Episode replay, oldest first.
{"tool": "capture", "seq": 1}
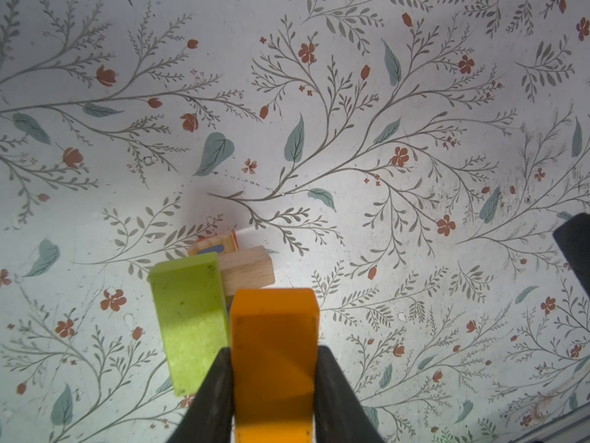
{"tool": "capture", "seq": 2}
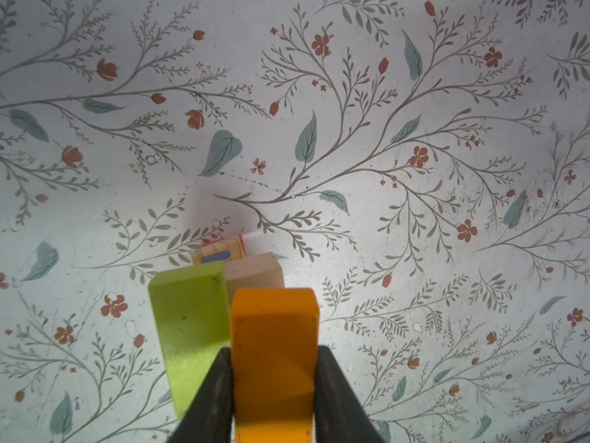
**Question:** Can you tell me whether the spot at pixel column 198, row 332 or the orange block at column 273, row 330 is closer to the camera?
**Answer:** the orange block at column 273, row 330

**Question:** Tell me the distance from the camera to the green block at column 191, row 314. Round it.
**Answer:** about 4 inches

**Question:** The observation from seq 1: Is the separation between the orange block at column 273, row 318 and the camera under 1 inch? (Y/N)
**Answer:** N

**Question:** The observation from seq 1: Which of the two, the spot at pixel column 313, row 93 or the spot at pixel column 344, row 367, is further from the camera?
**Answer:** the spot at pixel column 344, row 367

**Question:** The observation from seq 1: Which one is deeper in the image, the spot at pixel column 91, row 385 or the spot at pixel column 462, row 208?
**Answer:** the spot at pixel column 462, row 208

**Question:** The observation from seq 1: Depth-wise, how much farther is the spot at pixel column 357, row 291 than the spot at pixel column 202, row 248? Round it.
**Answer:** about 3 inches

